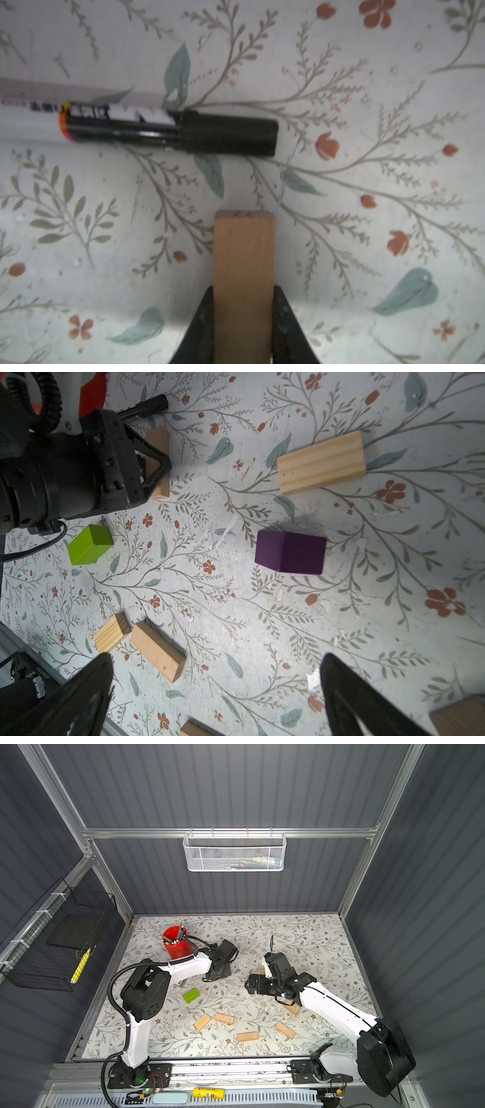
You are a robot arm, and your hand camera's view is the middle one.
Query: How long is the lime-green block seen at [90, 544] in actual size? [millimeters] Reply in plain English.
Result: Physically, the lime-green block seen at [90, 544] is about 70 millimeters in length.
